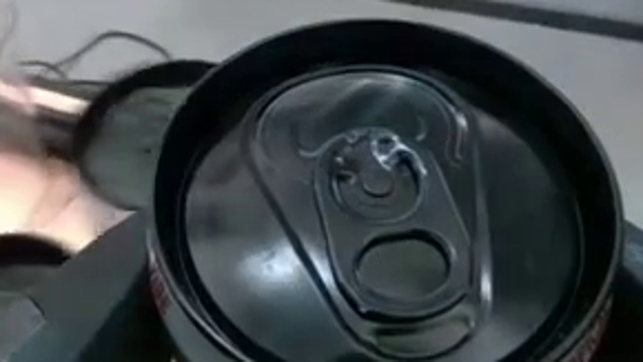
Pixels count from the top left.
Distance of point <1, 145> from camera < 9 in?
no

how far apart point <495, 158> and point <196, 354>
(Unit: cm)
4.3 cm

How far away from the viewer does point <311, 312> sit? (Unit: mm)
80 mm

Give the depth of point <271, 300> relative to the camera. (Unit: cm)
8.1 cm

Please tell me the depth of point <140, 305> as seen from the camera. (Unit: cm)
8.3 cm

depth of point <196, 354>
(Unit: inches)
3.2 in

